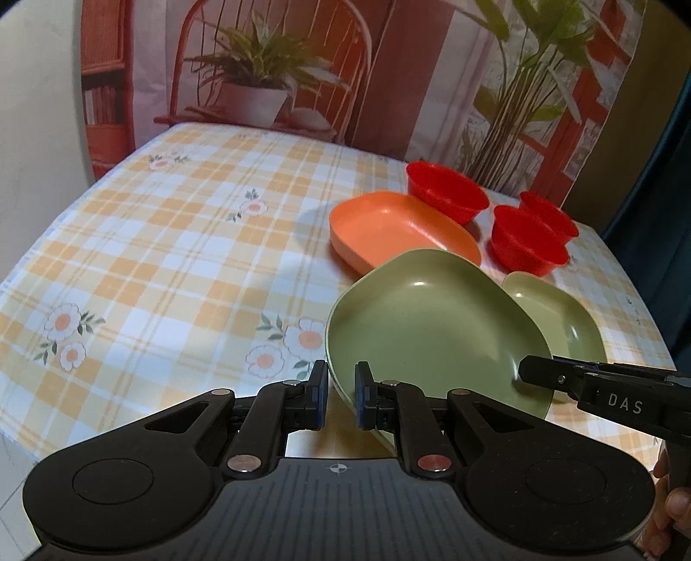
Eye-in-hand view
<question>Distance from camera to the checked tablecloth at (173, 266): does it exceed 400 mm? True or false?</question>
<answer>False.</answer>
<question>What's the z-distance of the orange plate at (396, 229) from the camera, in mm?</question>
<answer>Its depth is about 371 mm.</answer>
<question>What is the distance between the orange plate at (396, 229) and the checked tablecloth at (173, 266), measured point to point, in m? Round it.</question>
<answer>Approximately 0.25 m.</answer>
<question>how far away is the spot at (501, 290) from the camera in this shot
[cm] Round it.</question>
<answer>Roughly 22 cm from the viewpoint.</answer>
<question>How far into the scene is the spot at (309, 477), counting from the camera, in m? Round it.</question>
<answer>That's 0.06 m.</answer>
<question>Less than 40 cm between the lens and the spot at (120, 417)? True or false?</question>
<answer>True.</answer>
